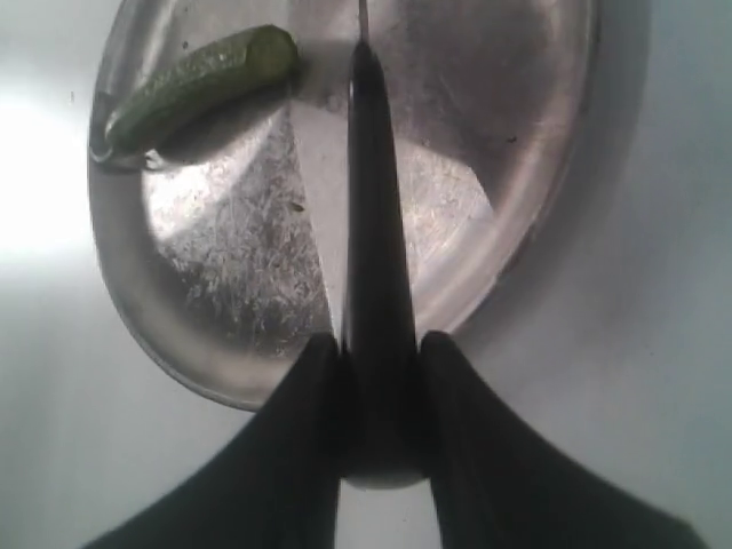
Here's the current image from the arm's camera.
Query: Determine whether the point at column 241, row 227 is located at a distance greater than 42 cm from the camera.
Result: No
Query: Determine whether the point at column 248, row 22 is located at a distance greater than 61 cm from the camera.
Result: No
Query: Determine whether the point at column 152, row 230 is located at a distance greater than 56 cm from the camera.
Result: No
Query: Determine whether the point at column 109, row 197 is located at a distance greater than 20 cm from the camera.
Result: Yes
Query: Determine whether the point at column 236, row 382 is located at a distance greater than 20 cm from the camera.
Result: Yes
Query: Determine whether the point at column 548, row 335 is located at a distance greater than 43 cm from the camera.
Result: No
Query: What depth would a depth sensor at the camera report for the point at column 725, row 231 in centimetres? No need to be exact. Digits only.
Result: 15
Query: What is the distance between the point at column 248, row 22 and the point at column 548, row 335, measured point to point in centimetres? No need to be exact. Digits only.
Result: 21
